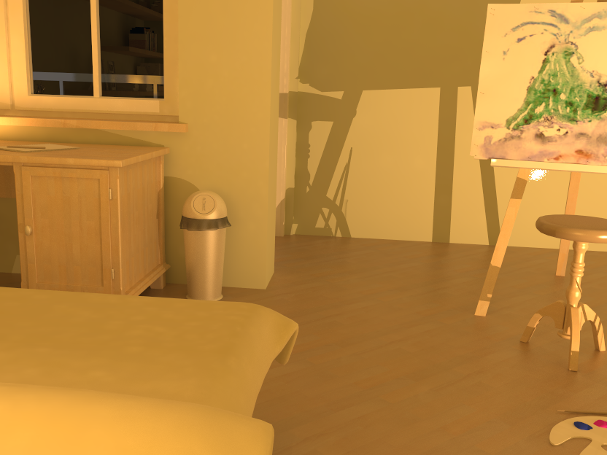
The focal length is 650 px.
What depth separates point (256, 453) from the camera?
1.03 meters

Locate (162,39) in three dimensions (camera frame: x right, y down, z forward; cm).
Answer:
(-72, -96, 332)

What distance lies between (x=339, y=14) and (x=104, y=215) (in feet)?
8.15

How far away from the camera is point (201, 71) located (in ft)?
10.5

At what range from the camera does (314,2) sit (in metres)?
4.42

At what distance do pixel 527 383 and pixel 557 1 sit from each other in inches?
115

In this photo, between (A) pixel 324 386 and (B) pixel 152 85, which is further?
(B) pixel 152 85

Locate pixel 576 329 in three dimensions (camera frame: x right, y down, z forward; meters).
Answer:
(1.06, 0.40, 2.52)

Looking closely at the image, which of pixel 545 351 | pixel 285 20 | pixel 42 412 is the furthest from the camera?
pixel 285 20

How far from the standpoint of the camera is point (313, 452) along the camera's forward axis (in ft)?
6.05

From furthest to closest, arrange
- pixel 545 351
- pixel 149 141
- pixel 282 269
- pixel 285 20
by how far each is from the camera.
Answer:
pixel 285 20, pixel 282 269, pixel 149 141, pixel 545 351

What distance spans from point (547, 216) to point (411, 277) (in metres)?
1.16

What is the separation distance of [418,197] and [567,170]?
174 centimetres

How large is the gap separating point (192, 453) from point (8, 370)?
0.54 m

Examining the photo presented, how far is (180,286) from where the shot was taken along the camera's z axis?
133 inches

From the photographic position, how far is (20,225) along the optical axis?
8.86 feet

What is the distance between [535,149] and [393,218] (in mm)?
1763

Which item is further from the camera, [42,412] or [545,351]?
[545,351]

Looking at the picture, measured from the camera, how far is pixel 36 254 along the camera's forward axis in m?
2.72

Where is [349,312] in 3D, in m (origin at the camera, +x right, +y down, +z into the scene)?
(0.22, 0.40, 3.07)

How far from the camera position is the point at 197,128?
3.24m

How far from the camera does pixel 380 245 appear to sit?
4.50m
